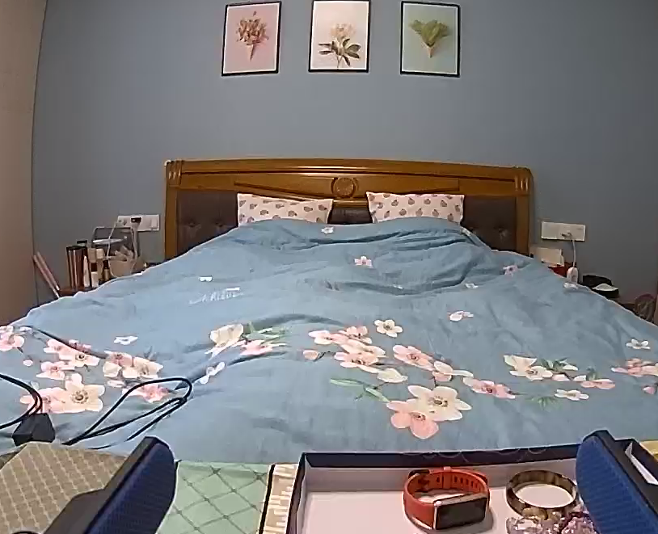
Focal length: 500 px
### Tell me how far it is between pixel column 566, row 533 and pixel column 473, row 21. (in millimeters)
About 2508 mm

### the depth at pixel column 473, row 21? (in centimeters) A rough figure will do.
About 225 cm

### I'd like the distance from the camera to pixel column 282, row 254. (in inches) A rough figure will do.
About 74 in

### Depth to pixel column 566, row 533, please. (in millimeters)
About 287 mm

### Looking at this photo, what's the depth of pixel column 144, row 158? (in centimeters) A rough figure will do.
About 248 cm

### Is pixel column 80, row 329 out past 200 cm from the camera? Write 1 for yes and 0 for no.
0

